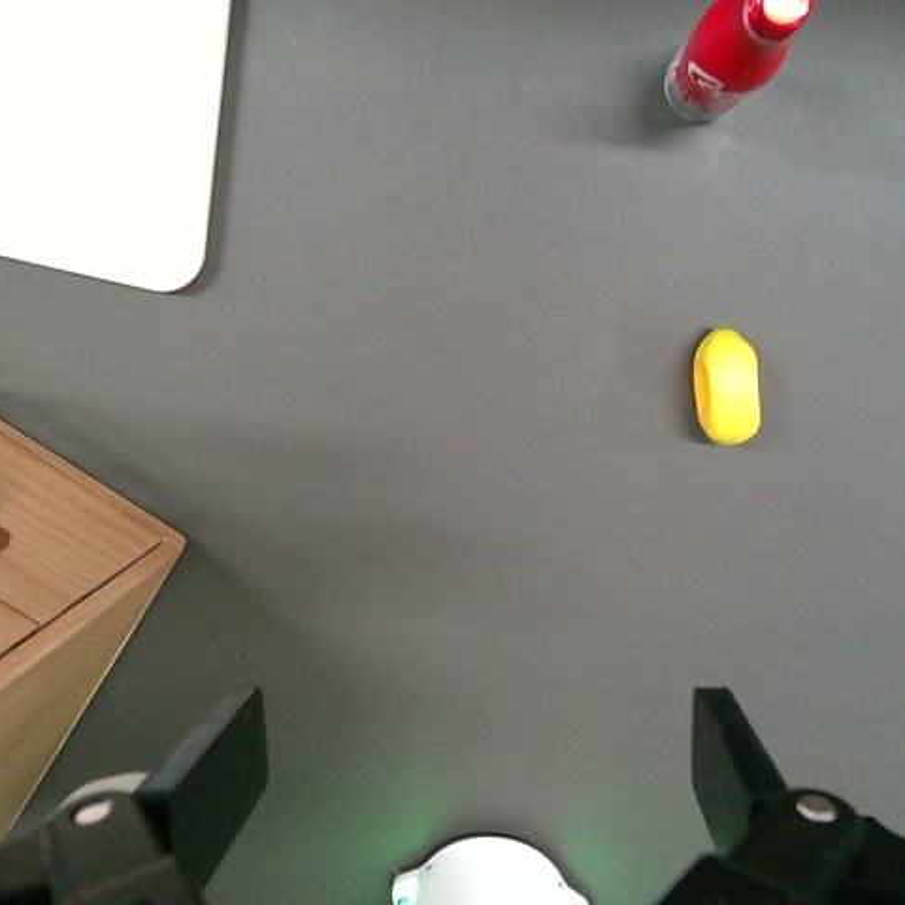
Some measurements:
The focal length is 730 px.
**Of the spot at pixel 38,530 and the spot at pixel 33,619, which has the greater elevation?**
spot at pixel 33,619

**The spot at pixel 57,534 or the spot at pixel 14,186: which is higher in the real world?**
spot at pixel 57,534

